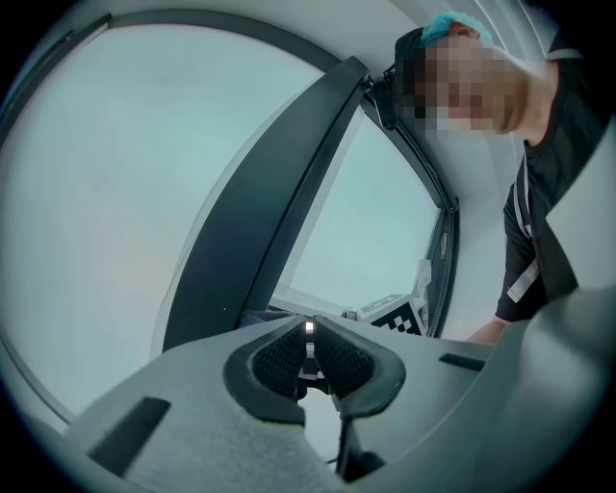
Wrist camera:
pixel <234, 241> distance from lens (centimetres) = 16
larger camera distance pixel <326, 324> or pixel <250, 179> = pixel <250, 179>
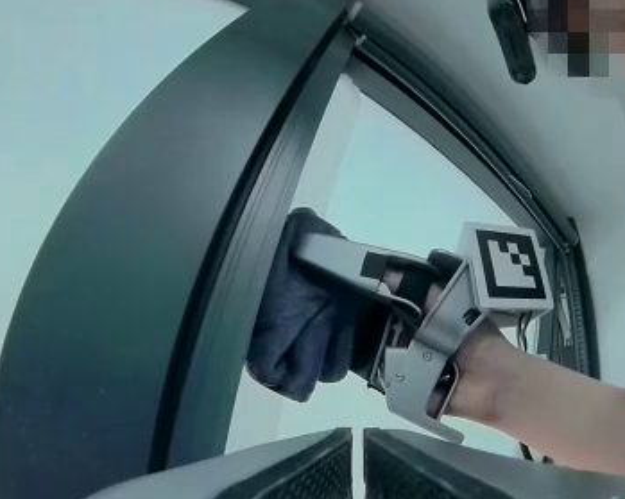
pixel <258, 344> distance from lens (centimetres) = 18
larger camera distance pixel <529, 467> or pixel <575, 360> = pixel <575, 360>
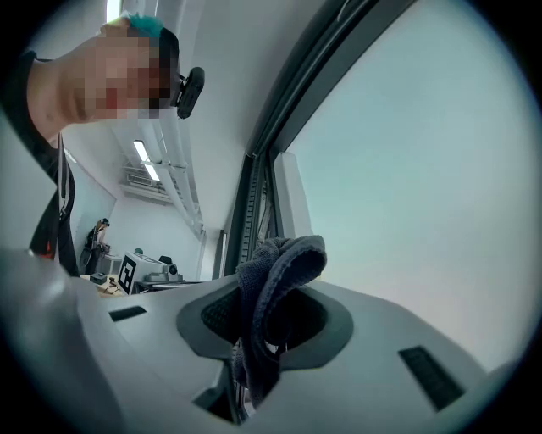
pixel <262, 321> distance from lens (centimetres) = 7
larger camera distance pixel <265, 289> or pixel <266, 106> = pixel <266, 106>
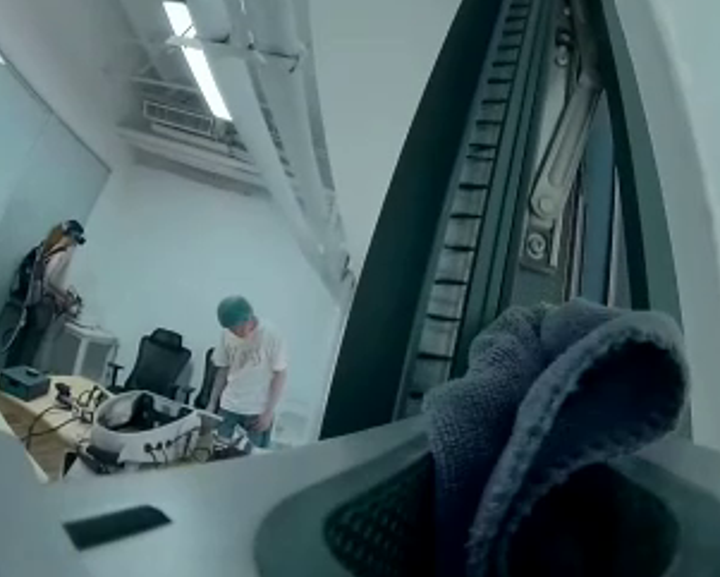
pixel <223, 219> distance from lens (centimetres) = 391
